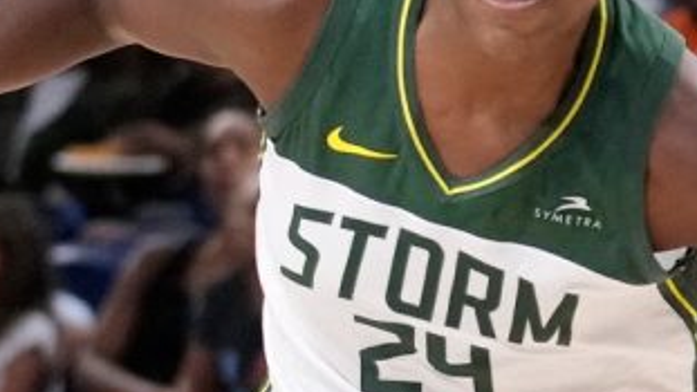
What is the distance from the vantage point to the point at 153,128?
17.7m

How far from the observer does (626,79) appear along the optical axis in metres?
7.55

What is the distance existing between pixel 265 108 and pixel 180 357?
8074 millimetres

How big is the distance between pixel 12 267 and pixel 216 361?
1014 mm

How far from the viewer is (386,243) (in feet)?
24.6

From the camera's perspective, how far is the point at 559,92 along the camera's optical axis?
7.60m

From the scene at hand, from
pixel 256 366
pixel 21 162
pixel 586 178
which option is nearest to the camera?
pixel 586 178

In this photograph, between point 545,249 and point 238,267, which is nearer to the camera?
point 545,249

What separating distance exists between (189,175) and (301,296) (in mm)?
9833

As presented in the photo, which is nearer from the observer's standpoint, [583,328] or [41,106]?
[583,328]

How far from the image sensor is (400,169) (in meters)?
7.52

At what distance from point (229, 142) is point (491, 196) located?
856 centimetres

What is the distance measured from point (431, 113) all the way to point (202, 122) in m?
10.0

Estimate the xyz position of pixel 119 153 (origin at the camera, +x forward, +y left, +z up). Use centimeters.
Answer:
(1768, 68, 13)

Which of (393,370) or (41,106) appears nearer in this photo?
(393,370)

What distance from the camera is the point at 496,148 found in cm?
756

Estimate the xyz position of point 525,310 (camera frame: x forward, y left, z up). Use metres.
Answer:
(7.46, -0.22, -0.14)

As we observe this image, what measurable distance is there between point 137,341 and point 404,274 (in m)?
8.42

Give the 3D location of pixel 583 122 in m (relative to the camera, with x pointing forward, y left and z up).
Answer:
(7.53, -0.30, 0.09)

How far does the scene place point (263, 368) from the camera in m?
14.3

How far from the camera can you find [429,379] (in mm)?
7585

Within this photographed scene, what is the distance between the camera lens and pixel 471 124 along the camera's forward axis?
7576 millimetres

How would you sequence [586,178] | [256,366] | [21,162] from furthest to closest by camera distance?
[21,162]
[256,366]
[586,178]
